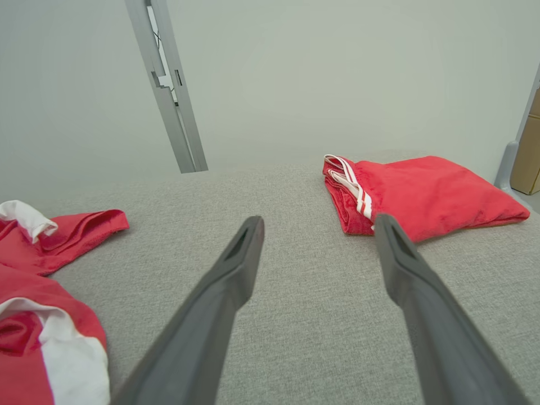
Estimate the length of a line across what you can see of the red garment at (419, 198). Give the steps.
Physical size ≈ 21.3 cm
Edge pixels: (332, 197), (516, 200)
Size in the image = √((516 − 332)² + (200 − 197)²) = 184 px
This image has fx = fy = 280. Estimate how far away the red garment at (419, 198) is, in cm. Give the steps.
Distance = focal length × physical size / size in the image = 280 × 21.3 / 184 = 32.4 cm
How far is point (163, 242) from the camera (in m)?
0.294
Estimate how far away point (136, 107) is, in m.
0.671
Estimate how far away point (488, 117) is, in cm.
80.9
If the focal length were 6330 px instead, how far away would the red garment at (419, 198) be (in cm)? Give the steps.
Distance = focal length × physical size / size in the image = 6330 × 21.3 / 184 = 732.8 cm
